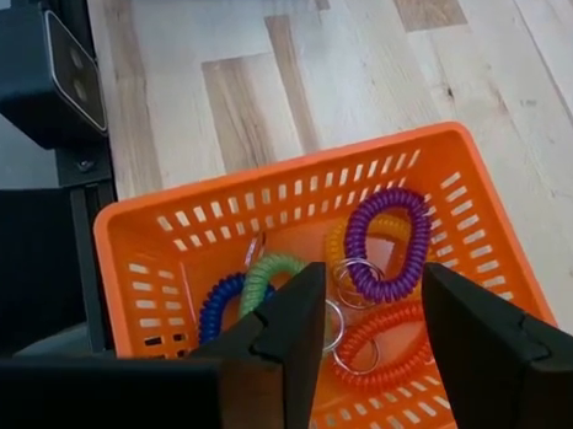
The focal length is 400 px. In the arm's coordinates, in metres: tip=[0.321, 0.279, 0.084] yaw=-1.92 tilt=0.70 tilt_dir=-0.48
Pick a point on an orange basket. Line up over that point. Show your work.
Orange basket: pixel (128, 232)
Where the gripper would land: (338, 307)
Error right in the image ≈ -0.084 m
Error up in the image ≈ 0.021 m
Image right, in the arm's axes = (cos(yaw), sin(yaw)) = (cos(-1.92), sin(-1.92)) = (-0.342, -0.940)
Image up, in the arm's axes = (-sin(yaw), cos(yaw)) = (0.940, -0.342)
Move = error right · image right + error up · image up = -0.084 · (-0.342, -0.940) + 0.021 · (0.940, -0.342) = (0.048, 0.072) m
Goal = tip + move = (0.321, 0.279) + (0.048, 0.072) = (0.369, 0.351) m
Length of the move = √(0.048² + 0.072²) = 0.087 m
Lined up already (within 0.02 m)? 0.087 ≥ 0.02, so no
